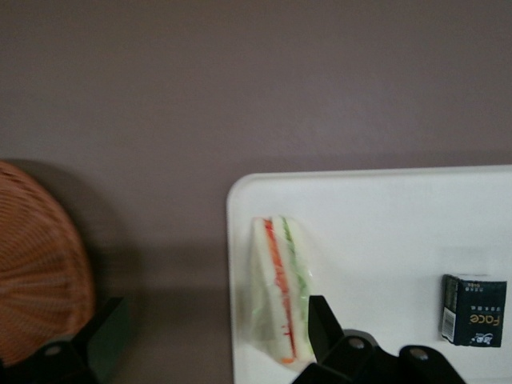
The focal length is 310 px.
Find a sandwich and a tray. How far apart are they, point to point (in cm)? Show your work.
Sandwich: at (281, 292), depth ≈ 32.1 cm
Tray: at (385, 216), depth ≈ 35.1 cm
Difference across the image ≈ 14.2 cm
Depth difference = 35.1 - 32.1 = 3.0 cm
Distance = sqrt(difference across the image^2 + depth difference^2) = sqrt(14.2^2 + 3.0^2) = 14.5 cm
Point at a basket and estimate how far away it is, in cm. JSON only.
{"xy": [36, 281], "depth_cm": 33.9}
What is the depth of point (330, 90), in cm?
35.0
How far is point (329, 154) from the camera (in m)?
0.35
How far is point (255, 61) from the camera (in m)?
0.35
